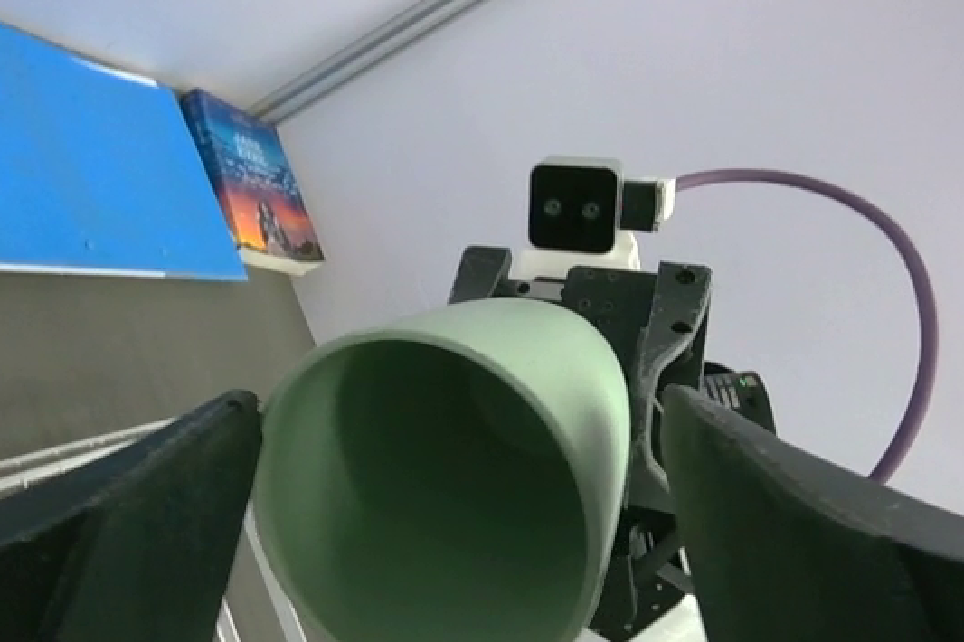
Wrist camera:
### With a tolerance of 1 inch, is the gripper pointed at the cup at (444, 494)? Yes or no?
no

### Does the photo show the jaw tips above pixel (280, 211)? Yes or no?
no

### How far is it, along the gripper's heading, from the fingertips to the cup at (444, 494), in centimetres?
~1.0 centimetres

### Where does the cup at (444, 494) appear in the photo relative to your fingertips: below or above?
below

